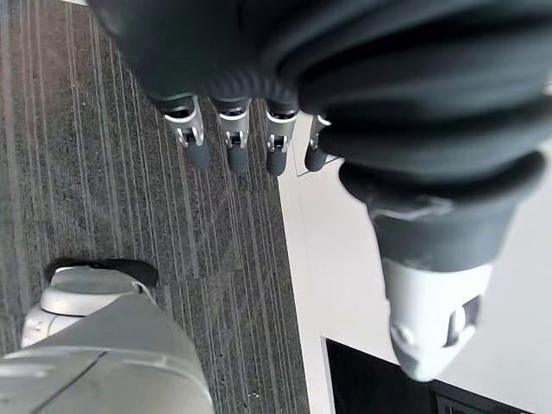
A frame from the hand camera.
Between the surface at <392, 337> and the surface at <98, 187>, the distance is 63.4 centimetres.
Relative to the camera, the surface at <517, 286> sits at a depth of 32.1 centimetres.
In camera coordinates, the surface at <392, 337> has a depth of 7.2 centimetres.
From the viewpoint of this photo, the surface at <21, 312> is 46.9 centimetres away.
